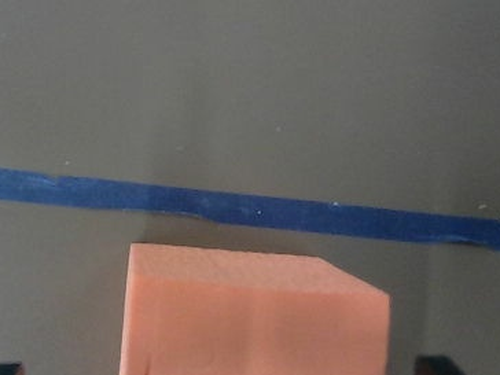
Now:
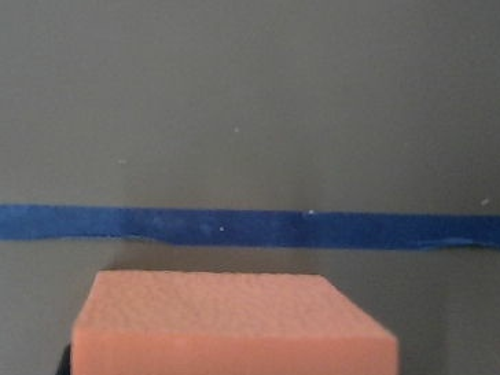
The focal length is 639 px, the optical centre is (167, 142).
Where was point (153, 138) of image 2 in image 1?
[206, 130]
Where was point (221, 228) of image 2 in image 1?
[259, 212]
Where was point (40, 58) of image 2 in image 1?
[116, 55]
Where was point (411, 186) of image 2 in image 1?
[420, 188]
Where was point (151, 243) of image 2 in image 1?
[198, 220]
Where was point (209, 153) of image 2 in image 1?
[253, 147]
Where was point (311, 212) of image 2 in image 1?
[335, 204]
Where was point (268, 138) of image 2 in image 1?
[303, 138]
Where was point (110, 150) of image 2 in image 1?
[169, 138]
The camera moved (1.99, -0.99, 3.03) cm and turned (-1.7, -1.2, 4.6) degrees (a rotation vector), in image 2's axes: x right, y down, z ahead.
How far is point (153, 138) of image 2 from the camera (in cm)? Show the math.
Match in image 1: (206, 130)
Lens distortion: small
With the camera's turn undone = (206, 130) rotated by (1.7, 1.2, -4.6) degrees = (218, 107)
Parallax in x = 218 - 153 = 65 px
Pixels from centre = 218 - 167 = 51 px
Depth = (focal length × move right - pixels from centre × move ahead) / parallax = (639 × 1.99 - 51 × 3.03) / 65 = (1271.61 - 154.53) / 65 = 1117.08 / 65 = 17.2 cm
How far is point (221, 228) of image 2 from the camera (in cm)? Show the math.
Match in image 1: (259, 212)
Lens distortion: small
With the camera's turn undone = (259, 212) rotated by (1.7, 1.2, -4.6) degrees = (277, 185)
Parallax in x = 277 - 221 = 56 px
Pixels from centre = 277 - 167 = 110 px
Depth = (focal length × move right - pixels from centre × move ahead) / parallax = (639 × 1.99 - 110 × 3.03) / 56 = (1271.61 - 333.3) / 56 = 938.31 / 56 = 16.8 cm
